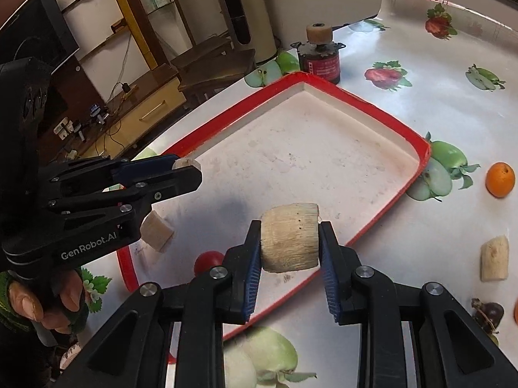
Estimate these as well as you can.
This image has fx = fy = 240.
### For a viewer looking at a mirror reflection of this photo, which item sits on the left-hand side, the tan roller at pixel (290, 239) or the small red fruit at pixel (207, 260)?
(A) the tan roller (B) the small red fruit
A

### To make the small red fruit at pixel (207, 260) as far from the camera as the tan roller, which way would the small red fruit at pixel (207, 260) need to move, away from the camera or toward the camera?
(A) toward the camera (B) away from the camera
A

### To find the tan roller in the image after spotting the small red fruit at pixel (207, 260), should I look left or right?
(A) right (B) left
A

